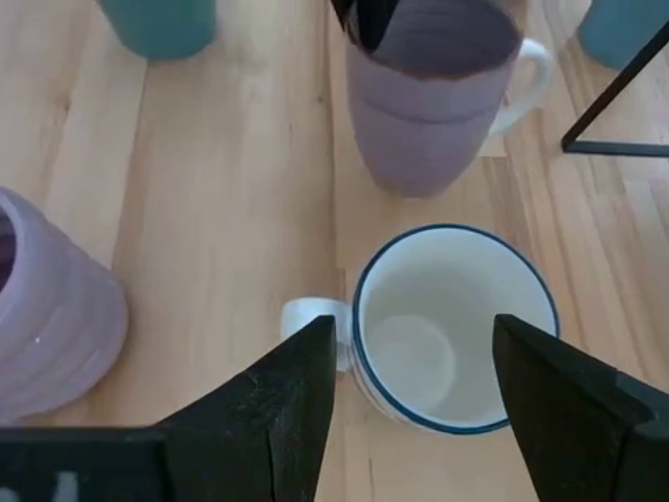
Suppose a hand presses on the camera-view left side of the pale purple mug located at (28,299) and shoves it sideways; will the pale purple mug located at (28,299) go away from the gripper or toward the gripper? toward the gripper
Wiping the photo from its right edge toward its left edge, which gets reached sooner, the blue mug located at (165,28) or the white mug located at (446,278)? the white mug
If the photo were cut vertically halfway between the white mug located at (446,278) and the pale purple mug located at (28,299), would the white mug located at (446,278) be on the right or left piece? right
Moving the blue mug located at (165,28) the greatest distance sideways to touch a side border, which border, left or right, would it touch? right
